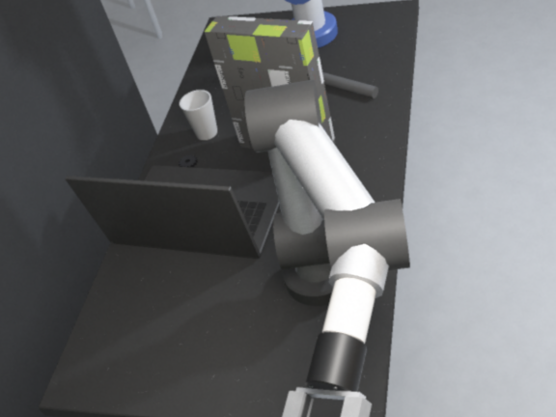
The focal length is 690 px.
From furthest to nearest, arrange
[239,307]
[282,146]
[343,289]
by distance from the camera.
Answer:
[239,307], [282,146], [343,289]

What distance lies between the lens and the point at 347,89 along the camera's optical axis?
1.503 metres

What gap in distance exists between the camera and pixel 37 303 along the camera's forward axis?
1.612 metres

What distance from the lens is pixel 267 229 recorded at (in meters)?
1.267

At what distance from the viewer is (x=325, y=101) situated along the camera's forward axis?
1325 millimetres

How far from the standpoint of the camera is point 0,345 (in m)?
1.485

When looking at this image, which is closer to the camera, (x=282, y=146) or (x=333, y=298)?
(x=333, y=298)

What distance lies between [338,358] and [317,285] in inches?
13.19

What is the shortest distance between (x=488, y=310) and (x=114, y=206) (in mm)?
1113

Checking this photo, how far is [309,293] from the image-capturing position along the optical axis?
1.121 metres

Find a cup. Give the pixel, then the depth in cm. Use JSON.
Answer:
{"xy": [200, 113], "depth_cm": 143.9}

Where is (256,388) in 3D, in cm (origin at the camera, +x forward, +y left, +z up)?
(106.1, 3.3, -27.5)

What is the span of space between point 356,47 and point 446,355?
818 mm

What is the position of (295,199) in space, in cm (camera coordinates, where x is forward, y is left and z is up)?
(103.2, -2.7, 1.4)

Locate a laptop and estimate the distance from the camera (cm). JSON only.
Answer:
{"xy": [184, 209], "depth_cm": 116.4}

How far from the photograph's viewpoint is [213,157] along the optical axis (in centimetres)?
145.5

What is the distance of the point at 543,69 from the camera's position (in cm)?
250.5

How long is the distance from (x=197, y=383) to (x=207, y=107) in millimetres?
601
